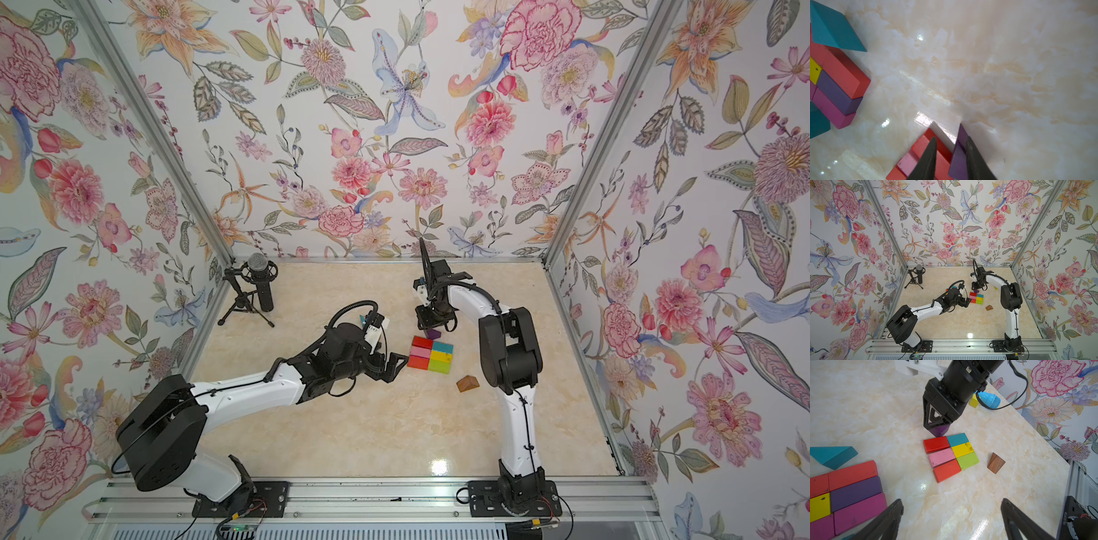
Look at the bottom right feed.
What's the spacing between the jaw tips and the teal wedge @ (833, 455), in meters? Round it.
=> 0.20 m
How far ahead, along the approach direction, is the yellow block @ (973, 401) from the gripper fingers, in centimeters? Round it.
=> 34 cm
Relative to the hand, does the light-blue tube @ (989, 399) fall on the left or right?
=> Right
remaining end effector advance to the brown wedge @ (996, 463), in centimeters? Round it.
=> 17 cm
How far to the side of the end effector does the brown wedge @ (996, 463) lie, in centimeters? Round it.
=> Right by 12 cm
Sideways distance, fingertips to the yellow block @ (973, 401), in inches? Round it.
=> Right by 3 in
